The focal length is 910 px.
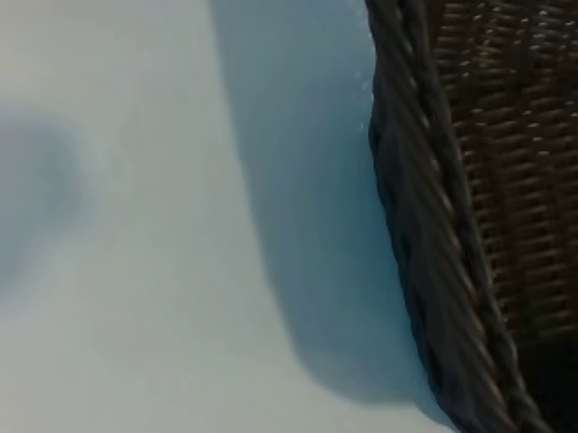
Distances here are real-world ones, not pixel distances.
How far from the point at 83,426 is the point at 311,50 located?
17.7cm

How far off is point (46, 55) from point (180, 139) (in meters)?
0.059

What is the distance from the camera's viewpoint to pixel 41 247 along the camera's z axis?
349mm

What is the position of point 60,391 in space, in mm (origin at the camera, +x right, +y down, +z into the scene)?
(-83, 64, 341)

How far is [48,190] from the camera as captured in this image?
1.159ft

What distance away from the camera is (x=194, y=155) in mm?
369

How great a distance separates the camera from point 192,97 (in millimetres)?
374

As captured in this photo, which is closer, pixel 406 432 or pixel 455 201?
pixel 455 201

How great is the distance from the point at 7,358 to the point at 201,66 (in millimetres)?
136

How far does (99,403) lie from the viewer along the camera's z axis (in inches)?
13.53

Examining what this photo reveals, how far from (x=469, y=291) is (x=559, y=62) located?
16.1cm

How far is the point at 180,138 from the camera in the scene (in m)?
0.369

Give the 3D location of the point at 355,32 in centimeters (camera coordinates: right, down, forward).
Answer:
(2.9, -8.0, 39.7)

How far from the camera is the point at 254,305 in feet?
1.195

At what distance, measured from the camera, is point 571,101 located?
39.6cm

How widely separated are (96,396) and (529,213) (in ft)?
0.620

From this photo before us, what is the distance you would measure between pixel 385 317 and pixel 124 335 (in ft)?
0.344

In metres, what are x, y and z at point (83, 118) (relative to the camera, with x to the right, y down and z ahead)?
(-0.079, -0.038, 0.361)

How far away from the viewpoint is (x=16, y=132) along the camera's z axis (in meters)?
0.354

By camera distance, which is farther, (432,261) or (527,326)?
(527,326)
